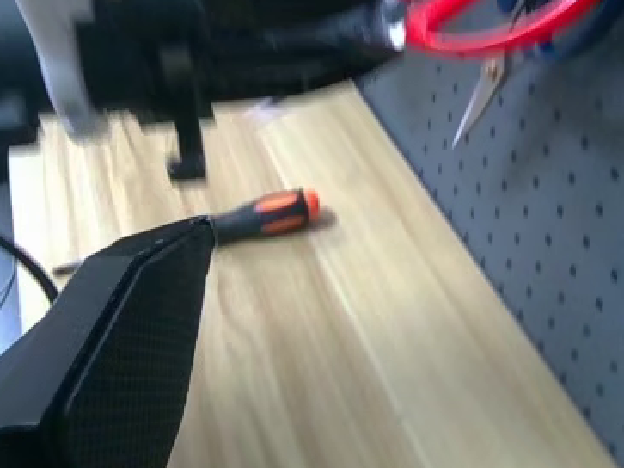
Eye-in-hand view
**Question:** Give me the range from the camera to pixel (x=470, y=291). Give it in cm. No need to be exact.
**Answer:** 45 centimeters.

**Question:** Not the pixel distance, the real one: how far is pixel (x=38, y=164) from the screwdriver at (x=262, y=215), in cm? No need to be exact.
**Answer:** 19 centimeters.

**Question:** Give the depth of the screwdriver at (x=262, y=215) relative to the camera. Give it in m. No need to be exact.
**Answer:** 0.48 meters.

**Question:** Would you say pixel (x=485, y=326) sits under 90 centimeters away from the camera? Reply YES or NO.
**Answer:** YES.

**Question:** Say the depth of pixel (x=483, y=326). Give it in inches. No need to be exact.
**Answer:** 17 inches.

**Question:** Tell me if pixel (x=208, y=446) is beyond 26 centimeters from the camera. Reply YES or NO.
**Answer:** YES.

